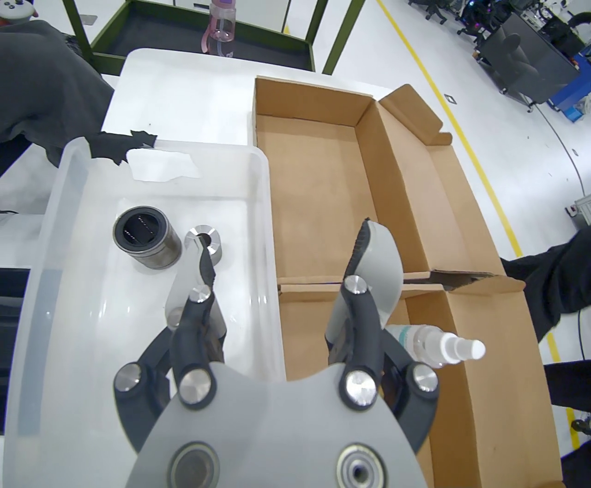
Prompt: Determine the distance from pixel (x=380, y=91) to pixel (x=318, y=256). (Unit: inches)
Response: 18.5 inches

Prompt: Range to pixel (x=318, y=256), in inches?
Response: It's 12.7 inches away.

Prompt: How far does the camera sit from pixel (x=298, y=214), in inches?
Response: That's 13.4 inches.

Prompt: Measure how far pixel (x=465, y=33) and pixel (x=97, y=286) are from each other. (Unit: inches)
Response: Just about 195.1 inches.

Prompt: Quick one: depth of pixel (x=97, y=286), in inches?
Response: 9.8 inches from the camera.

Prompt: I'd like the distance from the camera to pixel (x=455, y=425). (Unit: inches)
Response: Close to 9.3 inches.

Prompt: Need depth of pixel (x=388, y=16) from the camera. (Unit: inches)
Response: Roughly 92.4 inches from the viewpoint.

